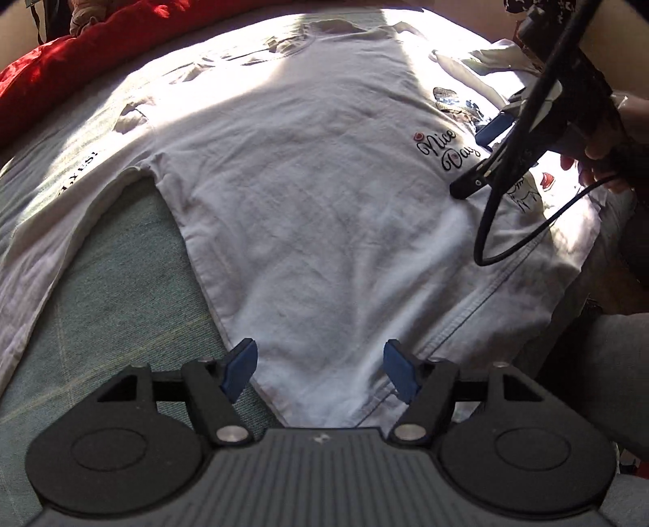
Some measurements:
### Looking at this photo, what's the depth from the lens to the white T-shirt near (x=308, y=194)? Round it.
23 centimetres

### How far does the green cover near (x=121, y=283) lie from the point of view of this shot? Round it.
20 centimetres

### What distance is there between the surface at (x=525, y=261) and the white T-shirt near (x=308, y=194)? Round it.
19 centimetres

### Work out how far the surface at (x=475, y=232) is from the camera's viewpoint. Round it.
22 centimetres

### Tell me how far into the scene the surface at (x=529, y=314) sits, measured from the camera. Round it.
19 centimetres

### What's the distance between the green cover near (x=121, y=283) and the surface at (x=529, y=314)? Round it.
32 centimetres

